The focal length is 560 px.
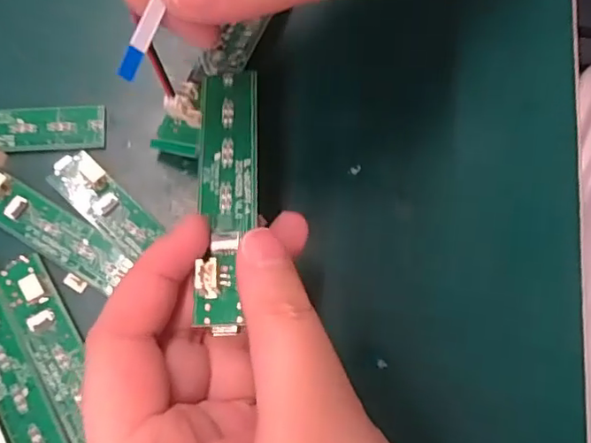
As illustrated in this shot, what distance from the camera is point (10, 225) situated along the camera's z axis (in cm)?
19.7

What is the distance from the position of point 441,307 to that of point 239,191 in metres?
0.094

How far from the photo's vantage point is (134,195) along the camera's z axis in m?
0.204

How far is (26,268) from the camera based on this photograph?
193 millimetres

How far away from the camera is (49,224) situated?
0.198 metres

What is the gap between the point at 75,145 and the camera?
0.680 ft

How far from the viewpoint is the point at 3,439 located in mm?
179

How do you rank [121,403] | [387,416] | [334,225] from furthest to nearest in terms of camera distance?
1. [334,225]
2. [387,416]
3. [121,403]

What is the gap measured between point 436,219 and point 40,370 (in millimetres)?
154

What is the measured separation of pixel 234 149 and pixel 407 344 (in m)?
0.096

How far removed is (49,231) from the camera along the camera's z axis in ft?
0.649

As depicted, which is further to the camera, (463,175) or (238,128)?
(463,175)

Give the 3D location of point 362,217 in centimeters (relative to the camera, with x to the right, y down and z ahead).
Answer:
(2.6, -0.2, 21.9)

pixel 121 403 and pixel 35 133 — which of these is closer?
pixel 121 403

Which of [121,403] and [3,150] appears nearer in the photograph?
[121,403]

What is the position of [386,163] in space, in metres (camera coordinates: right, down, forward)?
(0.035, -0.023, 0.221)

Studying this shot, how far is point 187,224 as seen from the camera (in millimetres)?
150

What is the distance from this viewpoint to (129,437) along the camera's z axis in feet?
0.380

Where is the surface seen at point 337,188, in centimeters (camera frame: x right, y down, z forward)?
(1.6, -1.3, 21.9)

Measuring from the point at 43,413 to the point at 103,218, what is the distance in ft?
0.227

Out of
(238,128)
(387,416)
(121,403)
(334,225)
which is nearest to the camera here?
(121,403)

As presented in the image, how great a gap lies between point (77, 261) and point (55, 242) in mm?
11

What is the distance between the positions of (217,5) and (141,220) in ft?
0.327
